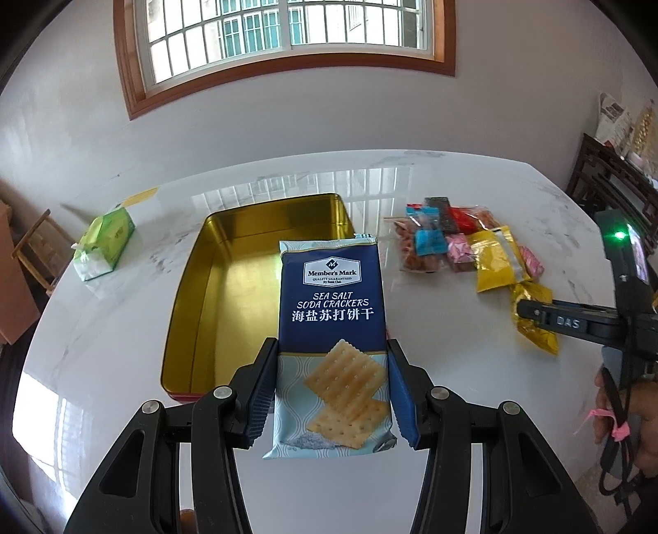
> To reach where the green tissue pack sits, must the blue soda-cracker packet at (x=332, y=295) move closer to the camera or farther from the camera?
Farther.
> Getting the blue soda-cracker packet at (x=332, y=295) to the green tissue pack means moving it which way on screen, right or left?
Left.
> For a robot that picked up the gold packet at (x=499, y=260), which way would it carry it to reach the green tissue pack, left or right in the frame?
Left.
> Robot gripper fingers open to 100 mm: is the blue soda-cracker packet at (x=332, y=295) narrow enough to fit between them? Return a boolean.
True
